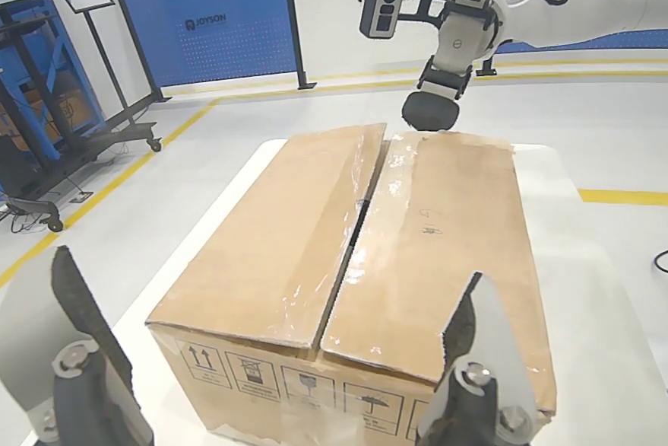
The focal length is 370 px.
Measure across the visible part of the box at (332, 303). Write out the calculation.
True size ~ 25.9 cm
Opposite edges: (153, 336), (534, 267)
Apparent size = sqrt((534 - 153)**2 + (336 - 267)**2) = 387 px
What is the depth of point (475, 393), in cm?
7.8
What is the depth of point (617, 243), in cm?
126.3
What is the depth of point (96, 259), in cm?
169.2
